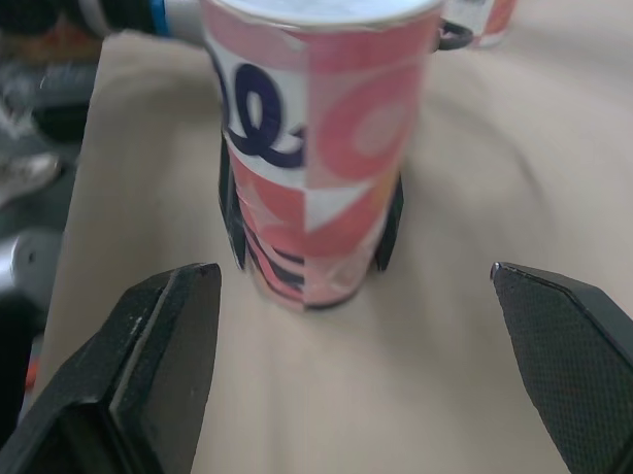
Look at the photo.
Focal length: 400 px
Work out how far point 262,160 is from the camera's viewpoint.
=> About 129 mm.
Need to know the nearer one: point 377,76 or the tube located at 318,166.
=> The closer one is point 377,76.
Nearer to camera: point 371,81, or point 1,283?
=> It's point 371,81.
How much greater is the camera distance to point 420,265 than to point 263,77?
=> 114 mm farther.
